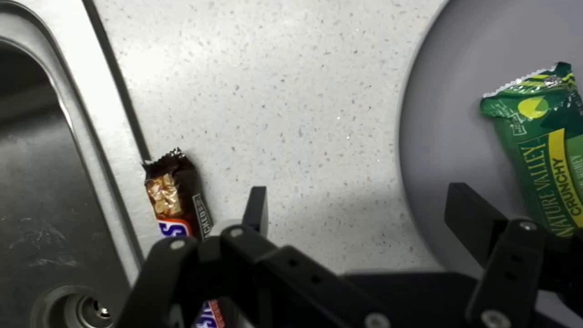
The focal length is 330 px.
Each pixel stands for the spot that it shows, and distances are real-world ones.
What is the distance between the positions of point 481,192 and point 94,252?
0.406 meters

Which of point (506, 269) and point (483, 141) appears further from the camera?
point (483, 141)

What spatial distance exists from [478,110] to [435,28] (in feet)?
0.198

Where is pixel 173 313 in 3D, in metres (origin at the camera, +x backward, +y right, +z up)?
(-0.082, -0.030, -0.038)

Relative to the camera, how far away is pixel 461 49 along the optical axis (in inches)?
8.23

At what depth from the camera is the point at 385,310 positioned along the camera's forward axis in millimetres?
71

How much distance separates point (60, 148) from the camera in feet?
1.226

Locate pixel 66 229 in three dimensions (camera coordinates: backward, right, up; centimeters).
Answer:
(-38.8, -26.6, -8.1)

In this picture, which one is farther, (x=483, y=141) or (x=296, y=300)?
(x=483, y=141)

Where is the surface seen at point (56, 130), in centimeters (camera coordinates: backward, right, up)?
(-37.0, -26.5, 3.3)

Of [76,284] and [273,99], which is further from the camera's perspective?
[76,284]

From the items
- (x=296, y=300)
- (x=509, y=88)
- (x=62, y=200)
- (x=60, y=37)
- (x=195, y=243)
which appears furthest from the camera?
(x=62, y=200)

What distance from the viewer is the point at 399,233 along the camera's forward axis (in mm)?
232

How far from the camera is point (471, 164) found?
0.723ft

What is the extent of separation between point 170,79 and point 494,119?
211 mm

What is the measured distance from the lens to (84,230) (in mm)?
387

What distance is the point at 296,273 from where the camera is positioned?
0.281 feet

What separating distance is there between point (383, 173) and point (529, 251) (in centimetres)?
13.4

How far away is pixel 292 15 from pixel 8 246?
0.431 meters

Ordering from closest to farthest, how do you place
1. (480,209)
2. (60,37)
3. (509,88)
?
(480,209), (509,88), (60,37)

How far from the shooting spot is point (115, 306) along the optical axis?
0.403m

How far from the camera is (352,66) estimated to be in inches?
8.63

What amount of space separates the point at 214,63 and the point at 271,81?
4.0 cm
